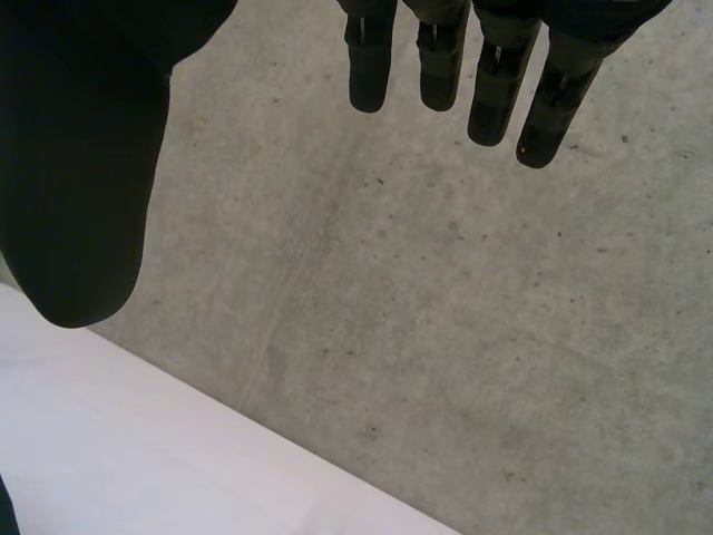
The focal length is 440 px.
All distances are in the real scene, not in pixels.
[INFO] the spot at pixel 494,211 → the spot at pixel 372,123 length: 22 centimeters
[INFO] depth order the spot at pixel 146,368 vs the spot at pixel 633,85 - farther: The spot at pixel 146,368
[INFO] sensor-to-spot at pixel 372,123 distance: 67 centimeters
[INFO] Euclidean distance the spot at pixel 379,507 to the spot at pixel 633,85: 68 centimeters
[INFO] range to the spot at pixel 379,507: 61 centimeters
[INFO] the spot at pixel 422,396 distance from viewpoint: 64 centimeters
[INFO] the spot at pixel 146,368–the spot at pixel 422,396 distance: 46 centimeters
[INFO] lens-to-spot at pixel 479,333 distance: 63 centimeters
